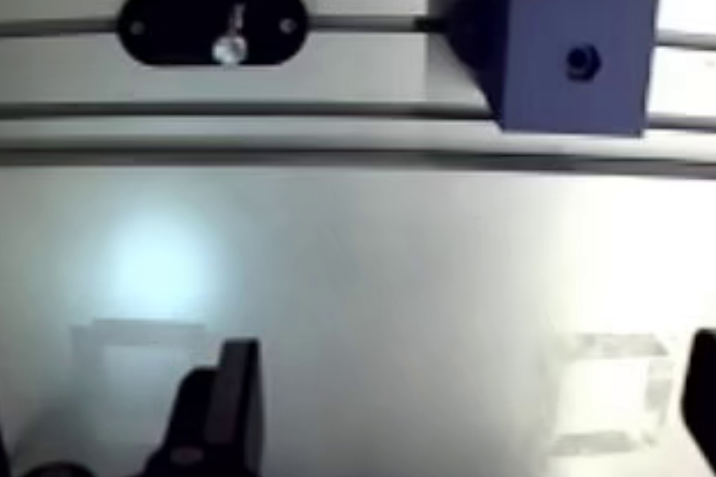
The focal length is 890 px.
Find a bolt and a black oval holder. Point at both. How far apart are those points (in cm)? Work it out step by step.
Bolt: pixel (233, 38), depth ≈ 42.7 cm
Black oval holder: pixel (169, 28), depth ≈ 46.0 cm
Gap across the image ≈ 4.1 cm
Depth gap = 46.0 - 42.7 = 3.3 cm
Straight-line distance = √(gap across the image² + depth gap²) = √(4.1² + 3.3²) = 5.3 cm
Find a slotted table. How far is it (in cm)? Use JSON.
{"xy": [503, 254], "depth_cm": 51.6}
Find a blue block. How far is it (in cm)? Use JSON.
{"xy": [569, 51], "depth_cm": 41.0}
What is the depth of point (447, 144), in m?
0.501
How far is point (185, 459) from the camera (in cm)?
12.3
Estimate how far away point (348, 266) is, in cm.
52.3
